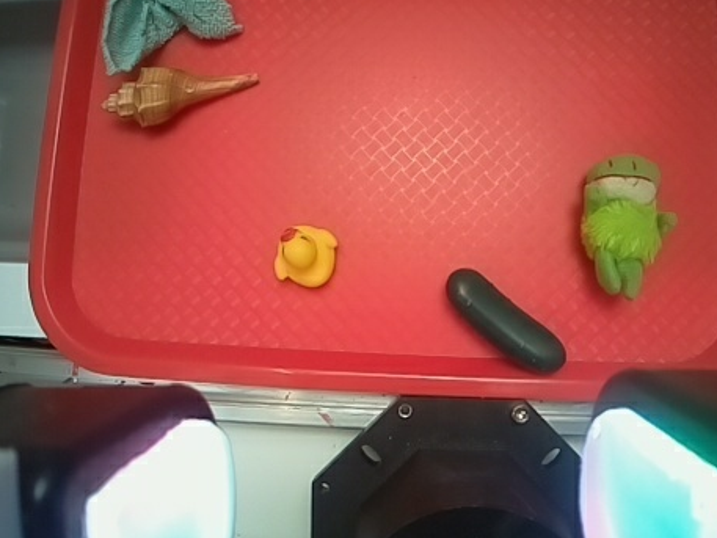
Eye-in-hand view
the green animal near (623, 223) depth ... 0.254 meters
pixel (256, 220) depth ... 0.299 meters
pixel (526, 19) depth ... 0.295 meters
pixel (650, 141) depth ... 0.289 meters
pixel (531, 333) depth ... 0.262 meters
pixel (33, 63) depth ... 0.326 meters
